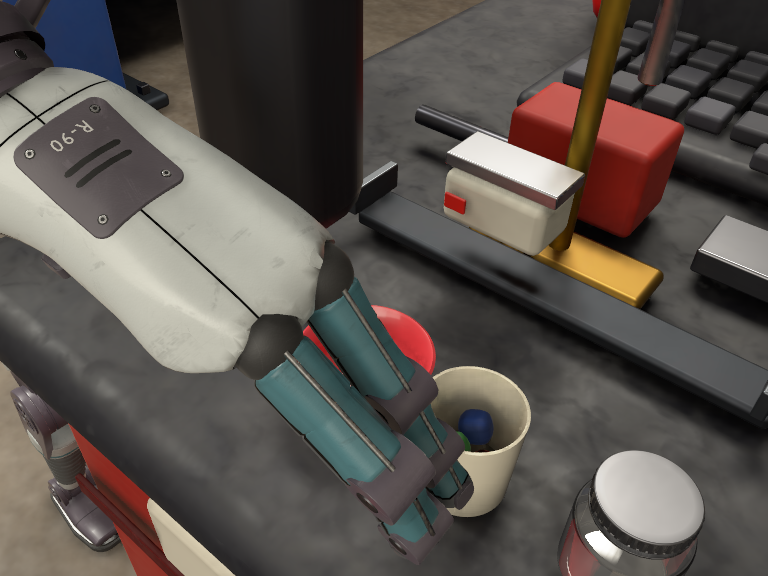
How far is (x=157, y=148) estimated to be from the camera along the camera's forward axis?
0.225 m

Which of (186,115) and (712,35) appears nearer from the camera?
(712,35)

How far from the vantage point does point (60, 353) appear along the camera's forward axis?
1.827 ft

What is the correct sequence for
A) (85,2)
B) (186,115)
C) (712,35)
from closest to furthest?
(712,35) → (85,2) → (186,115)

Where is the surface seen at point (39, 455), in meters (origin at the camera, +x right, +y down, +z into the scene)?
(-0.820, 0.398, 1.678)

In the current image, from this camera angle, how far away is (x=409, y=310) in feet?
1.963

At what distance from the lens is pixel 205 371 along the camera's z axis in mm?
213

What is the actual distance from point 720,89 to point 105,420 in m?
0.725

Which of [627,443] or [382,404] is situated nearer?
[382,404]

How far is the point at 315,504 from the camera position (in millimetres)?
460

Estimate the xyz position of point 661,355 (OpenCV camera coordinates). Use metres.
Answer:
(0.209, 0.051, 0.531)

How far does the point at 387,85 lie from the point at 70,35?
2.157m

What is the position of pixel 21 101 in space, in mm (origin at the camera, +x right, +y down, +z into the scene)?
(-111, -57, 217)

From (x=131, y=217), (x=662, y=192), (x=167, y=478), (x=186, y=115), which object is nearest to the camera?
(x=131, y=217)

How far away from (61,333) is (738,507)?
517 millimetres

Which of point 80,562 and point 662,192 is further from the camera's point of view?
point 80,562

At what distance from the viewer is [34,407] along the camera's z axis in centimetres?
114.2

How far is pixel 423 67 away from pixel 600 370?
0.553 metres

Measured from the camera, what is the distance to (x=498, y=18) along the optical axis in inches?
42.88

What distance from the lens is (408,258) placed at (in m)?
0.650

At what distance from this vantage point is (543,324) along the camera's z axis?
1.933 ft

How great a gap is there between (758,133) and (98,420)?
684 millimetres

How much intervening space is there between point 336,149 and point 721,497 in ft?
1.128
